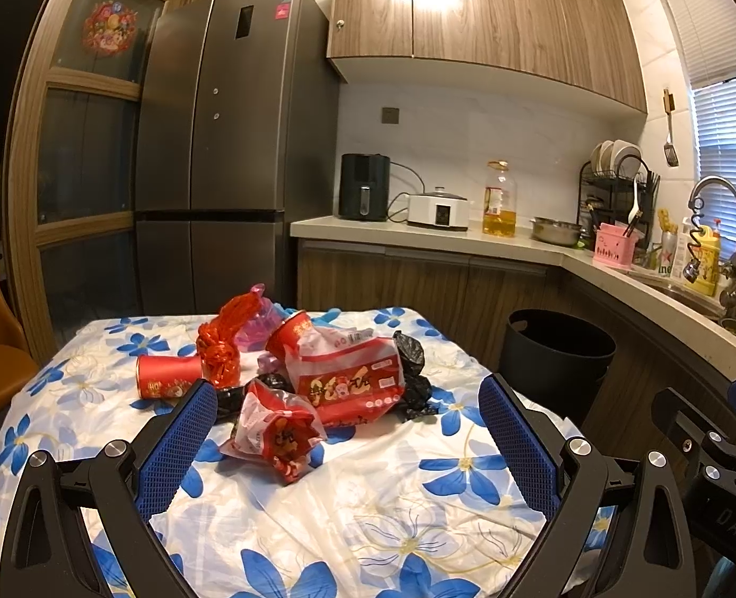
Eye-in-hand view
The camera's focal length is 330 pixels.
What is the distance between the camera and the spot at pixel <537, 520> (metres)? 0.239 m.
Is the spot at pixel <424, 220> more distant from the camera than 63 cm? Yes.
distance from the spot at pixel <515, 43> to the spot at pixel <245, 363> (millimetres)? 1502 mm.
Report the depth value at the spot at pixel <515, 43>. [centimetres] 93.2 cm.
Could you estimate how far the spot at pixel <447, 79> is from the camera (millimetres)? 1238 mm.
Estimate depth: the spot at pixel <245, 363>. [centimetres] 45.9 cm.
